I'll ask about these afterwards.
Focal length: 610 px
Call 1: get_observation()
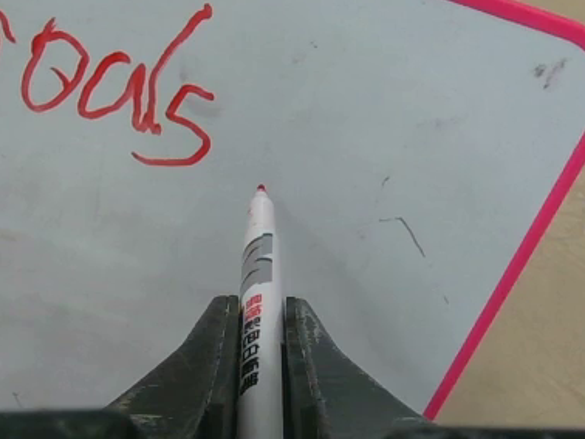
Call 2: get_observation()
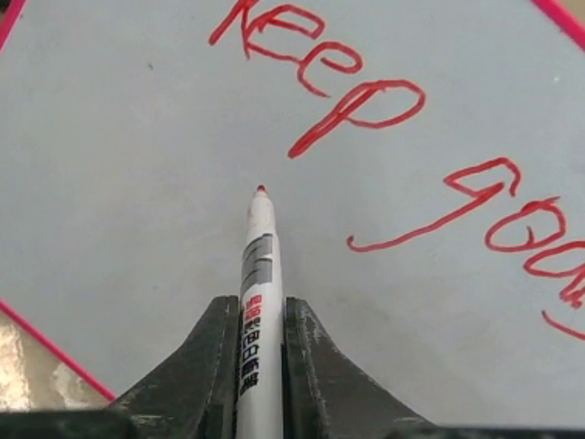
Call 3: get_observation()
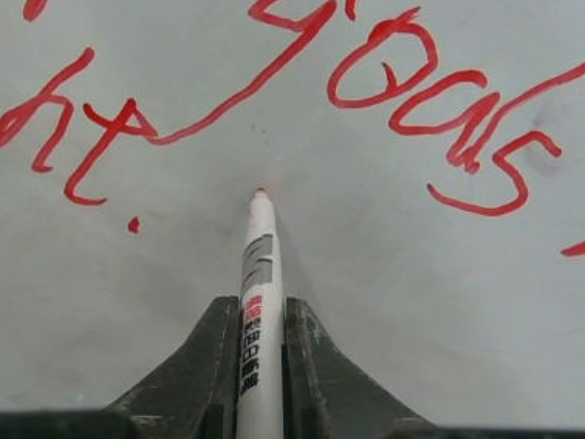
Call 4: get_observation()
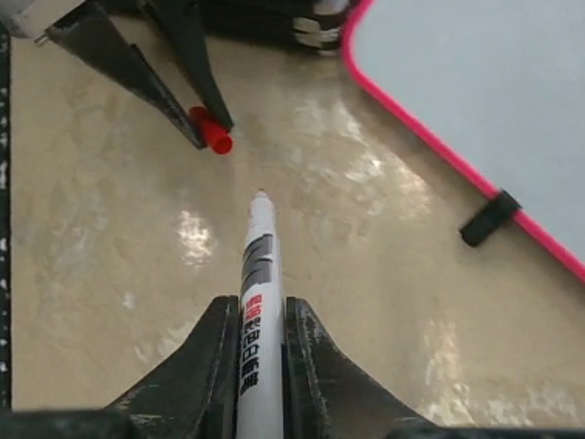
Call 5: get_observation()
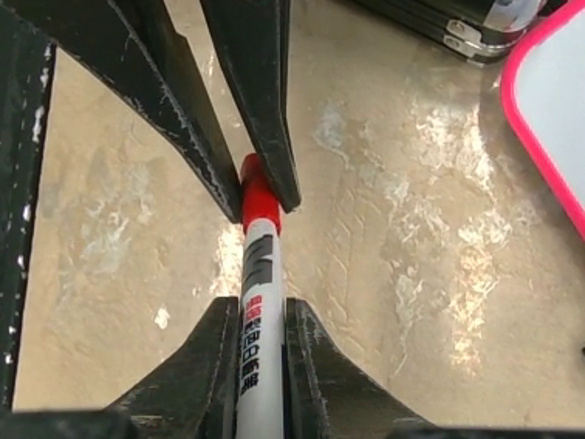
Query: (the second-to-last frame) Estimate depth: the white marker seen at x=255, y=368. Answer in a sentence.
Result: The distance between the lens and the white marker seen at x=255, y=368 is 11.4 cm.
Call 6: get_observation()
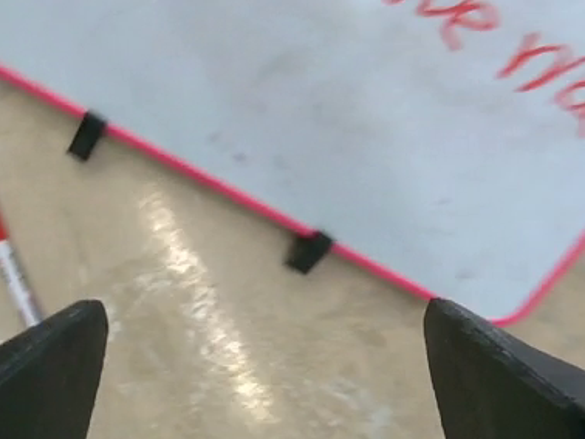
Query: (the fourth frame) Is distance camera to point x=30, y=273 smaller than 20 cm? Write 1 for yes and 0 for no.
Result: 0
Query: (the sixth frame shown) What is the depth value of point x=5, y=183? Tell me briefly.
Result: Point x=5, y=183 appears at a camera distance of 35.7 cm.
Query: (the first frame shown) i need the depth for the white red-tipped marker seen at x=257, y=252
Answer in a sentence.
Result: The camera is separated from the white red-tipped marker seen at x=257, y=252 by 16.0 cm.
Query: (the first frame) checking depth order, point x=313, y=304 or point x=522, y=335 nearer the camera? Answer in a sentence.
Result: From the camera's viewpoint, the closer of point x=313, y=304 and point x=522, y=335 is point x=313, y=304.
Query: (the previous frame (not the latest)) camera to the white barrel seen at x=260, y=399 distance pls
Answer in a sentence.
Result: From where the picture was taken, the white barrel seen at x=260, y=399 is about 10.7 cm away.
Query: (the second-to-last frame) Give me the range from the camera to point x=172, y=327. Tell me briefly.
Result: The distance between the lens and point x=172, y=327 is 28.0 cm.
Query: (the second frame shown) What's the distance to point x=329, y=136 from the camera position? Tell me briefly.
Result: The z-distance from the camera to point x=329, y=136 is 26.2 cm.
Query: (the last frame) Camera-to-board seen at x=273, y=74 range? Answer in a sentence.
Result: Measured from the camera, the board seen at x=273, y=74 is 33.8 cm away.
